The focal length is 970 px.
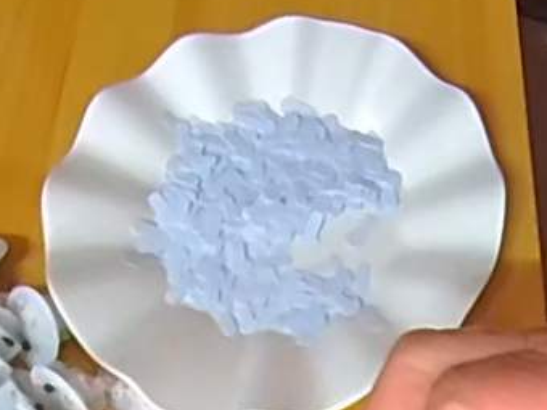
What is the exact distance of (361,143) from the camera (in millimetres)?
438

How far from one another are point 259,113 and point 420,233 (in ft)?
0.317

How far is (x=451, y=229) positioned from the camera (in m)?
0.401

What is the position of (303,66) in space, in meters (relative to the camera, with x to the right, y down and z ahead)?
(0.014, -0.065, 0.453)

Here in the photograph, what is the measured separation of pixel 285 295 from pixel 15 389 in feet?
0.353

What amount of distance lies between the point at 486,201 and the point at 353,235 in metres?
0.059

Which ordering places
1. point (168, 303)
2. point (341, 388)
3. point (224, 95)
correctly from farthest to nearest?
point (224, 95) → point (168, 303) → point (341, 388)

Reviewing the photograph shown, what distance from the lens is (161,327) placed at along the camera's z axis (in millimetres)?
398

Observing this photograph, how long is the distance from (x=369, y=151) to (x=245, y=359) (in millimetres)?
110

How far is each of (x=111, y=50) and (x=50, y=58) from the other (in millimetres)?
30

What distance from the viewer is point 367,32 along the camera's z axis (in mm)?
449

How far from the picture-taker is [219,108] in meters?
0.452

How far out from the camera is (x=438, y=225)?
0.406 meters

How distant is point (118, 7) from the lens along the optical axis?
0.512m

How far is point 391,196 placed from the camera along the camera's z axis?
1.391 feet

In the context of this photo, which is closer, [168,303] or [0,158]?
[168,303]

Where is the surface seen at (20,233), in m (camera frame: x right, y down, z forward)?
(-0.108, 0.012, 0.441)

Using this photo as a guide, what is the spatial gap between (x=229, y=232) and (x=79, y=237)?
0.198 ft

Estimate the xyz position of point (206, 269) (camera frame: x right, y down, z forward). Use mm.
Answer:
(-27, 26, 415)

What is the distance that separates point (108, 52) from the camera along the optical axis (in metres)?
0.497

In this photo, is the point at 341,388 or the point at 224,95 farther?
the point at 224,95

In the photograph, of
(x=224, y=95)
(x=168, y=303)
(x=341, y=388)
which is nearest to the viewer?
(x=341, y=388)
